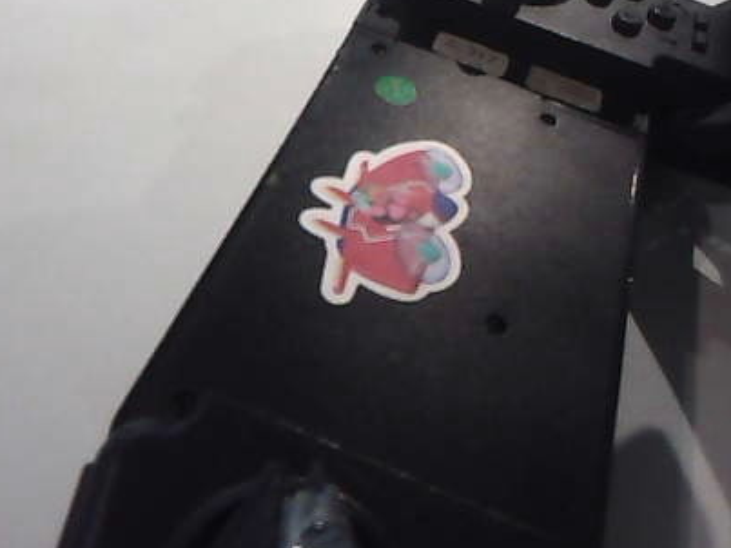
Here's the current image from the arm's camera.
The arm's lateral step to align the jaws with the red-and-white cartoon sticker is 1.3 cm to the right.
